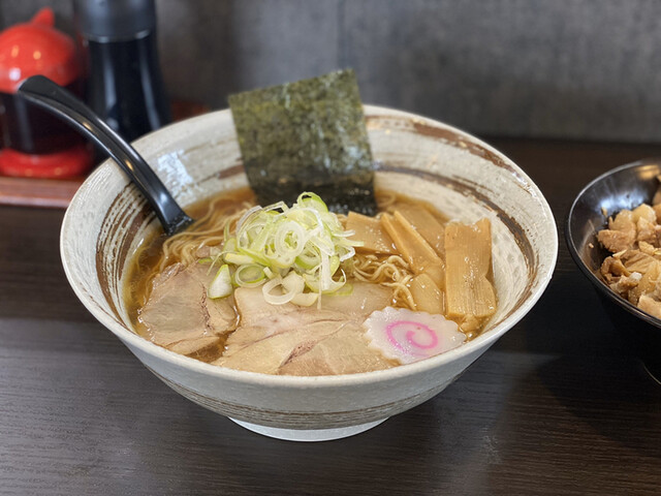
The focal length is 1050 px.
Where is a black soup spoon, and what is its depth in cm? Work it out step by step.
Position in the image: (108, 144)
Edges: (28, 78), (189, 224)
Apparent size = √((189 − 28)² + (224 − 78)²) = 217 px
Physical size ≈ 10.2 cm
Depth = focal length × physical size ÷ apparent size = 1050 × 10.2 ÷ 217 = 49.4 cm
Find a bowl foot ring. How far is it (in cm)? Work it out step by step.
Position in the image: (308, 432)
Edges: (231, 420), (386, 420)
Apparent size = 386 − 231 = 155 px
Physical size ≈ 6.3 cm
Depth = focal length × physical size ÷ apparent size = 1050 × 6.3 ÷ 155 = 42.7 cm
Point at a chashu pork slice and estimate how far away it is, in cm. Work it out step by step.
Position in the image: (305, 334)
Edges: (226, 342), (389, 301)
Apparent size = √((389 − 226)² + (342 − 301)²) = 168 px
Physical size ≈ 7.1 cm
Depth = focal length × physical size ÷ apparent size = 1050 × 7.1 ÷ 168 = 44.4 cm
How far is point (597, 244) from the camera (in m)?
0.48
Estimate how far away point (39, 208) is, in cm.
58.4
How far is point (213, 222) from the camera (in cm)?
52.8
